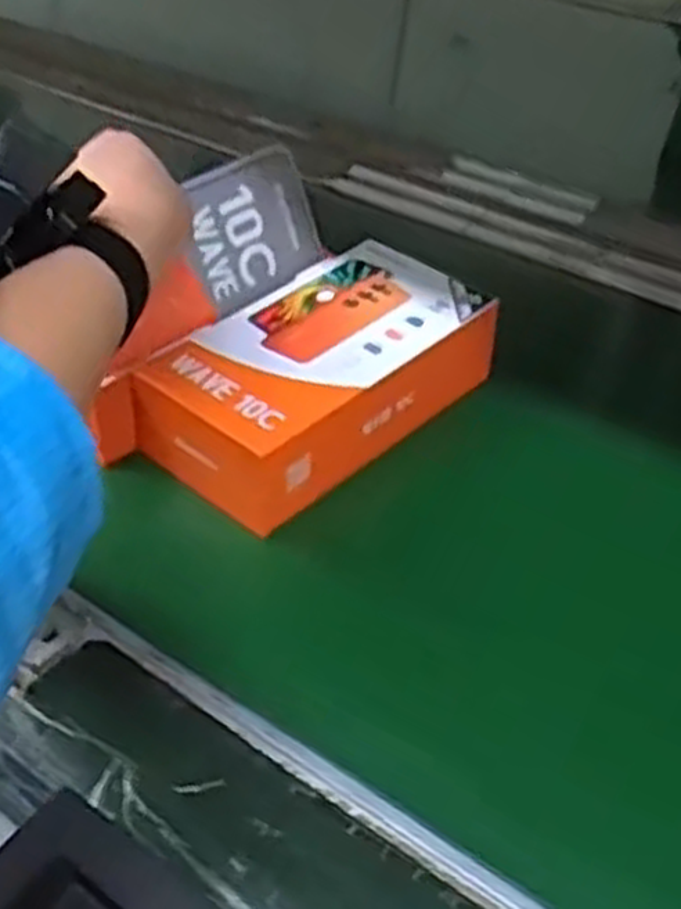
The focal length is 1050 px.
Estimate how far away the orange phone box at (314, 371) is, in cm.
58.4
